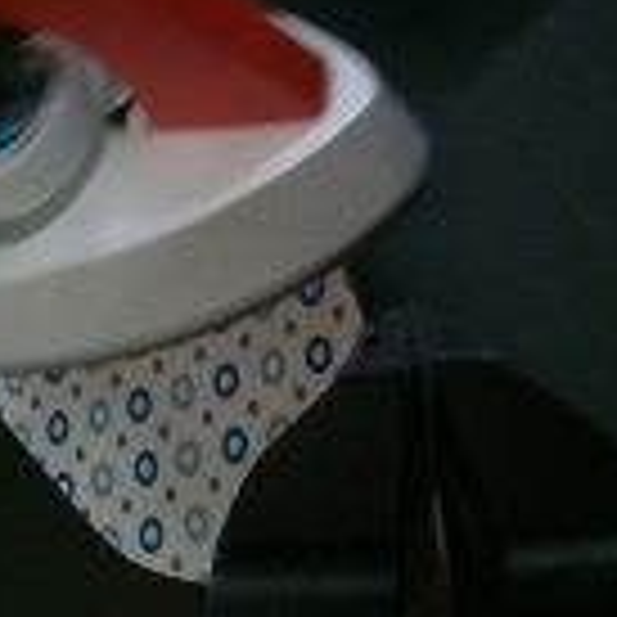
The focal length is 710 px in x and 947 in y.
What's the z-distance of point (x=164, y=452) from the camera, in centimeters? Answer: 22.8 cm
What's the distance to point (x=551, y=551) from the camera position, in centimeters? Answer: 7.2 cm
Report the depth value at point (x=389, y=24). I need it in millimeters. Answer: 234 mm
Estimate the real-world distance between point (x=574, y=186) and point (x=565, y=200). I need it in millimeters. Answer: 4 mm
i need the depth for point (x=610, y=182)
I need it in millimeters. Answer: 205 mm
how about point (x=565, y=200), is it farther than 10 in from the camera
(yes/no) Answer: No
